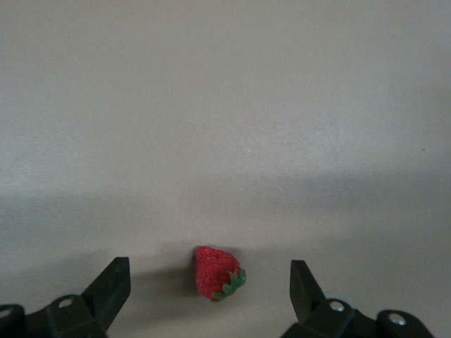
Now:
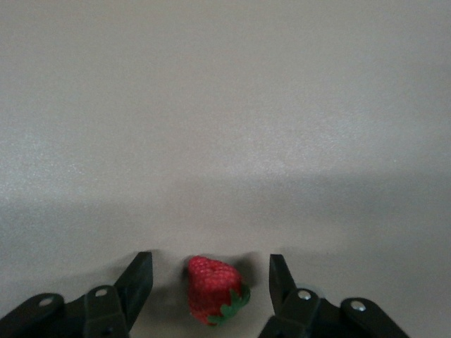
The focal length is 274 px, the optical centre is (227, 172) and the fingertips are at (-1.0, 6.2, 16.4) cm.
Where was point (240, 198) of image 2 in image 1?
[247, 193]
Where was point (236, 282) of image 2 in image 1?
[235, 267]
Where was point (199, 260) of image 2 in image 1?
[205, 249]
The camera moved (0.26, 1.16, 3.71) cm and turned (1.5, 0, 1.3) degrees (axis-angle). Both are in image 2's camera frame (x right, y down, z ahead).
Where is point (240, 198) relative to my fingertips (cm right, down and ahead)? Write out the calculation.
Same point in image 1: (247, 193)
Lens distortion: small
Without the rotation = (247, 193) rotated by (-1.5, 0, -1.3) degrees = (248, 200)
Disparity in x = 248 − 240 = 8 px, too small to triangulate
Estimated depth ≈ 16.4 cm
Right of the camera = (x − centre x) × depth / focal length = (240 − 227) × 16.4 / 274 = 0.8 cm
Down from the camera = (y − centre y) × depth / focal length = (198 − 172) × 16.4 / 274 = 1.6 cm
Offset = (right, down, depth) − fingertips = (0.8, 1.6, 16.4) − (-1.0, 6.2, 16.4) = (1.8, -4.6, 0.0) cm
Would the fingertips close on that exact spot? no
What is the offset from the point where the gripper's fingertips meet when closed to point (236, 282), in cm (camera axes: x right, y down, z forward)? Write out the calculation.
Same point in image 1: (235, 267)
Lens distortion: small
Without the rotation = (235, 267) rotated by (-1.5, 0, -1.3) degrees = (237, 275)
Disparity in y = 275 − 282 = -7 px, too small to triangulate
Estimated depth ≈ 13.5 cm
Right of the camera = (x − centre x) × depth / focal length = (236 − 227) × 13.5 / 274 = 0.4 cm
Down from the camera = (y − centre y) × depth / focal length = (282 − 172) × 13.5 / 274 = 5.4 cm
Offset = (right, down, depth) − fingertips = (0.4, 5.4, 13.5) − (-1.0, 6.2, 16.4) = (1.4, -0.8, -2.9) cm
Would the fingertips close on that exact spot? maybe
